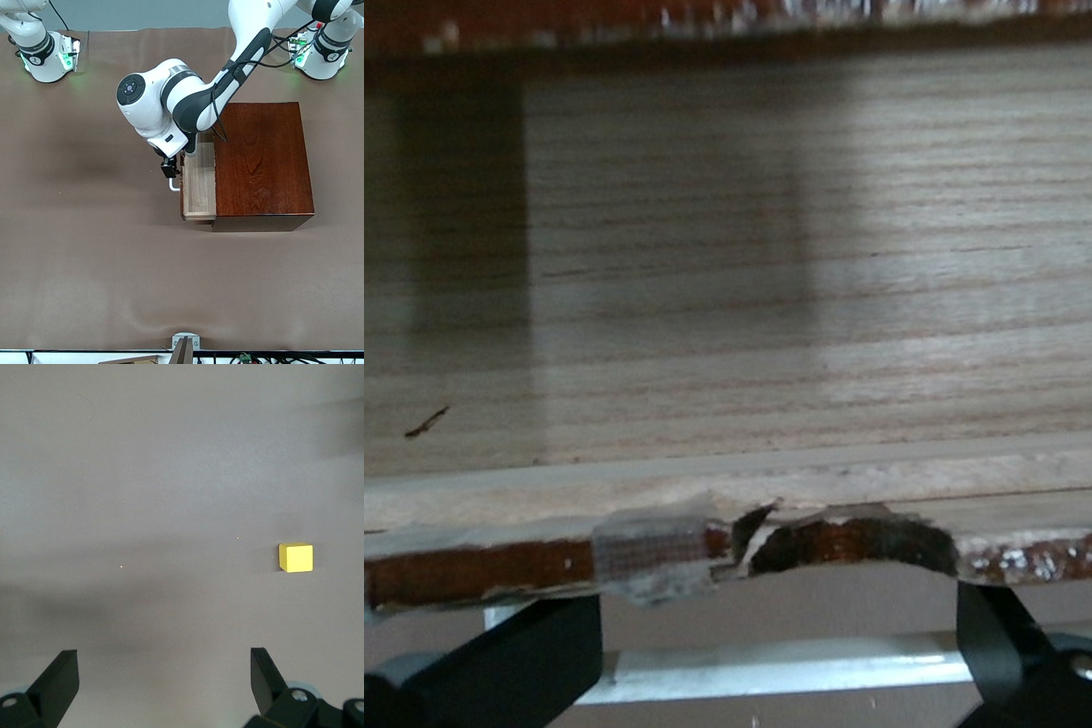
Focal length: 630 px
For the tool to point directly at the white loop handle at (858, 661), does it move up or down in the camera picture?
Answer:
down
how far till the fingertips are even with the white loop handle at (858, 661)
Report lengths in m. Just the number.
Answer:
0.025
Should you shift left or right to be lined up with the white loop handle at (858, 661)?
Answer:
right
